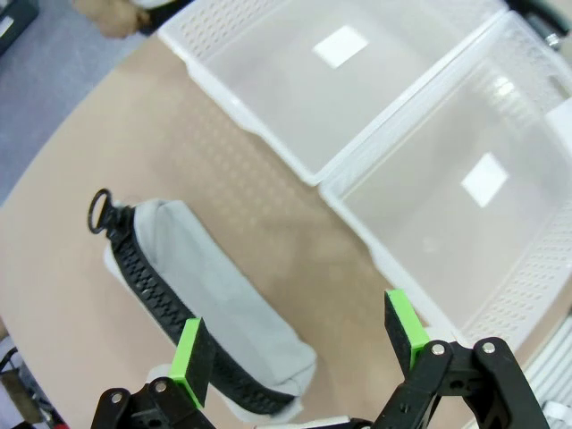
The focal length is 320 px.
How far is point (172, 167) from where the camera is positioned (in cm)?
31.6

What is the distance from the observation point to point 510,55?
0.27 metres

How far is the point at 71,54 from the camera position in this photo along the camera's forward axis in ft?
4.49

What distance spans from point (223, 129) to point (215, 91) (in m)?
0.07

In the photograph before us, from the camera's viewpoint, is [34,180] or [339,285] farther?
[34,180]

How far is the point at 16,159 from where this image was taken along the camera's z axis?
1.34 meters

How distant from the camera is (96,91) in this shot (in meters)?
0.33

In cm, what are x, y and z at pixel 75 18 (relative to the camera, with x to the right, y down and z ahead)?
(-131.2, -124.6, 141.4)

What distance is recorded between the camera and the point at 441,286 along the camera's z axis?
28.6cm

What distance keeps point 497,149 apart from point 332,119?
0.596 ft

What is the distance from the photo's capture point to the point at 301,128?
0.31m

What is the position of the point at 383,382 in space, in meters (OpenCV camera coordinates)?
(0.094, 0.160, 0.283)

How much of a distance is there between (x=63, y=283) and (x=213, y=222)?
8.12 inches

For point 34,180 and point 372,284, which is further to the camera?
point 34,180

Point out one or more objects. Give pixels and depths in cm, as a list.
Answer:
- pouch [214, 307]: 27.1 cm

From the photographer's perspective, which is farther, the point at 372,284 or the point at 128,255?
the point at 372,284

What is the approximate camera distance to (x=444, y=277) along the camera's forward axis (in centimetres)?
28.6

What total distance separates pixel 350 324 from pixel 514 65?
340 millimetres
